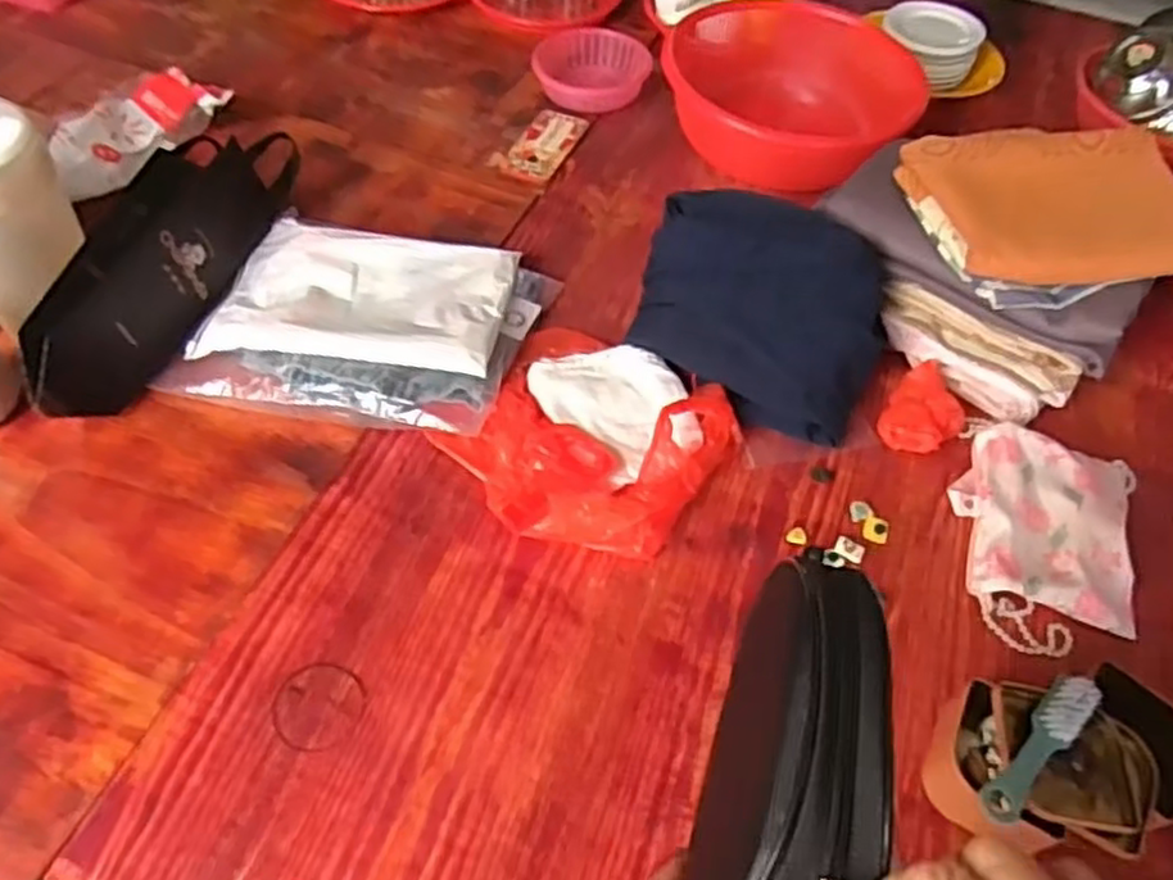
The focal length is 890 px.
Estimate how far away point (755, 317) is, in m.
0.928
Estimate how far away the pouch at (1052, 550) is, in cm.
87.3
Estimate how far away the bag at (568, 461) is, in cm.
89.5
